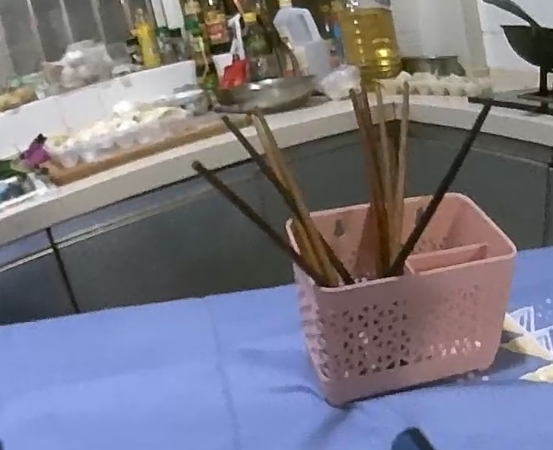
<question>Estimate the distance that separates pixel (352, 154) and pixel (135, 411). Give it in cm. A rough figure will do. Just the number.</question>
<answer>75</answer>
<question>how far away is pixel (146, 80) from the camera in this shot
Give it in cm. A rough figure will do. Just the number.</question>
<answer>122</answer>
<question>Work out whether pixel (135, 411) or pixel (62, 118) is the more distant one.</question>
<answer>pixel (62, 118)</answer>
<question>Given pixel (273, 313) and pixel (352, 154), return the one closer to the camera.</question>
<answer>pixel (273, 313)</answer>
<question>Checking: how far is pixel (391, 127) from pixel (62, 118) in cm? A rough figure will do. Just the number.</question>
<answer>80</answer>
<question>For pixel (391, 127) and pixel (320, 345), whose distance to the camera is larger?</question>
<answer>pixel (391, 127)</answer>
